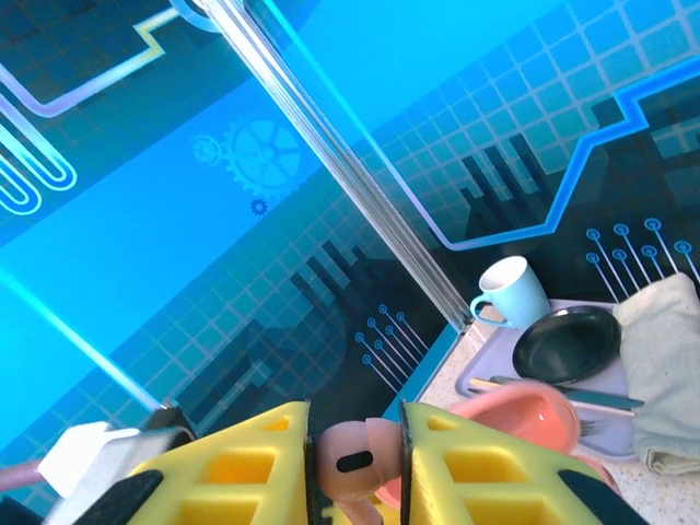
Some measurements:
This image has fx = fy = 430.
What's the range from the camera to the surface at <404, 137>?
68.4 centimeters
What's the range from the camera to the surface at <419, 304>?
87.1 centimeters
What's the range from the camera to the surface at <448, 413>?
8.2 centimeters
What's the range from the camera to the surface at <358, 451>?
8.4 centimeters
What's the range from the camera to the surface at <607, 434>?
47.1 centimeters
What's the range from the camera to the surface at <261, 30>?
71.6 centimeters
